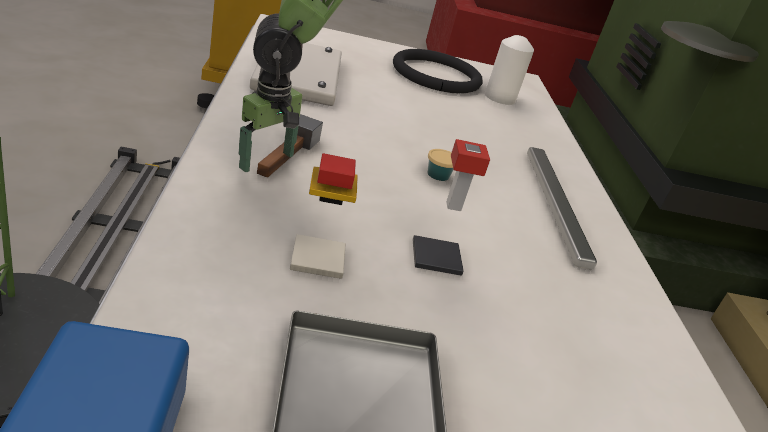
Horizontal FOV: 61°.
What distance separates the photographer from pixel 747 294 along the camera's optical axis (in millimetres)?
2832

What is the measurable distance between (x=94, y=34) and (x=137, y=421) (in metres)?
3.789

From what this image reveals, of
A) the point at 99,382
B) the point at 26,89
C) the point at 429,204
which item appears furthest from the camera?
the point at 26,89

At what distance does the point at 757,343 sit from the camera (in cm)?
253.2

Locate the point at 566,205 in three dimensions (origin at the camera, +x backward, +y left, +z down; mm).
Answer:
(-1473, -411, -24)

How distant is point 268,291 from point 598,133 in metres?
2.765

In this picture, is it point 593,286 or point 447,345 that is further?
point 593,286

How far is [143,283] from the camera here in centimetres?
99.1

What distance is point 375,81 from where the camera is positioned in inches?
75.65

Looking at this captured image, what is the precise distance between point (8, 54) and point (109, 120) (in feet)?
2.791

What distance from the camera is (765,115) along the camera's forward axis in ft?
8.525

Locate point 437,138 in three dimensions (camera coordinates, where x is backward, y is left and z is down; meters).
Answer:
(-1.682, -0.138, -0.199)

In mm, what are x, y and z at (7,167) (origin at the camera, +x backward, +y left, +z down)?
(-2603, 1498, -193)

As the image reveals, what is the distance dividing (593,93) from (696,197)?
106.9cm

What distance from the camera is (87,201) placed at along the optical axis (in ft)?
8.321

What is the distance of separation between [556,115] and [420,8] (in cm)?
434.7

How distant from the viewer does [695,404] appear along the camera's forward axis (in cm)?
104.5

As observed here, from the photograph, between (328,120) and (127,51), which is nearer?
(328,120)

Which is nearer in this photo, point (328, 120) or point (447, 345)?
point (447, 345)

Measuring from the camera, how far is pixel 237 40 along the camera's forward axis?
3.201 metres

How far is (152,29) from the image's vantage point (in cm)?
419.2

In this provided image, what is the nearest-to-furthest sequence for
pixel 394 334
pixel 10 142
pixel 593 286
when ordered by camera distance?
pixel 394 334 → pixel 593 286 → pixel 10 142

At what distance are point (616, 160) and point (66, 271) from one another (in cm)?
243.4
